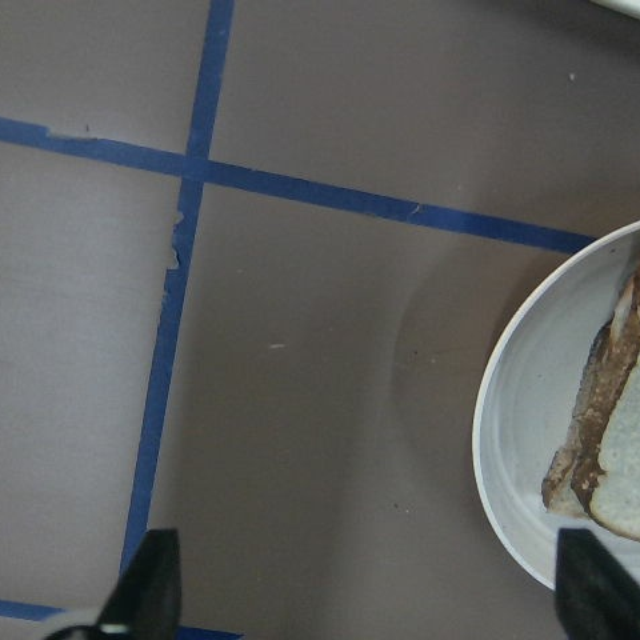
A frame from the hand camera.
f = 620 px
Distance between end-effector fingertips and the plate near column 511, row 442?
=> 16.2 cm
